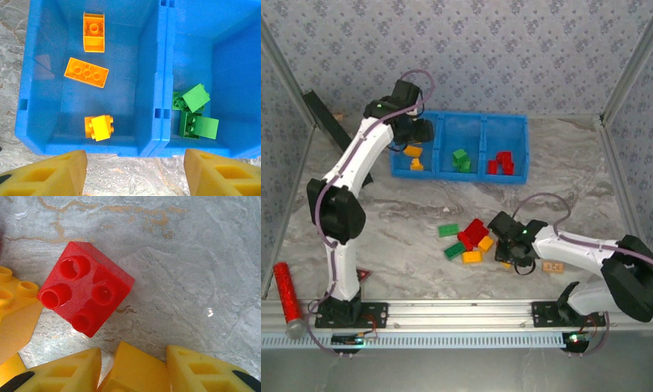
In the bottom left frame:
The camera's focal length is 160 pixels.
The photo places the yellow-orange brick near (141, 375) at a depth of 7.6 centimetres.
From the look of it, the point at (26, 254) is 8.6 centimetres from the camera.
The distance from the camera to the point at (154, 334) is 9.1 centimetres.
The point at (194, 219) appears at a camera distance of 7.2 centimetres.
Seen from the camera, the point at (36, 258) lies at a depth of 8.6 centimetres.
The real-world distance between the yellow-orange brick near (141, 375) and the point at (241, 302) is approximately 6.2 centimetres.
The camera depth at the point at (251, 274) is 7.6 centimetres.
